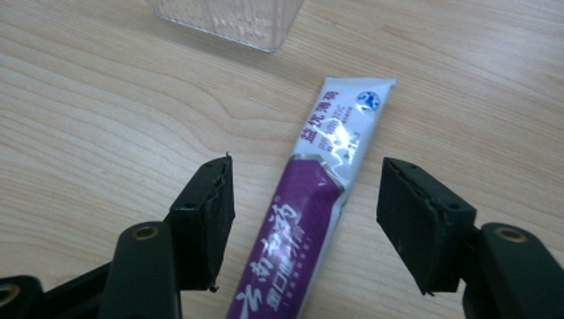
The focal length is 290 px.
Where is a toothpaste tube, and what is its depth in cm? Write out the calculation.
Position in the image: (331, 145)
Opposite edges: (279, 186), (340, 211)
Size in the image = √((340 − 279)² + (211 − 186)²) = 66 px
Physical size ≈ 3.5 cm
Depth = focal length × physical size ÷ size in the image = 290 × 3.5 ÷ 66 = 15.4 cm
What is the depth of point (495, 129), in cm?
18.3
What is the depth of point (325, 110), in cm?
16.4
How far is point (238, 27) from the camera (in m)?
0.187
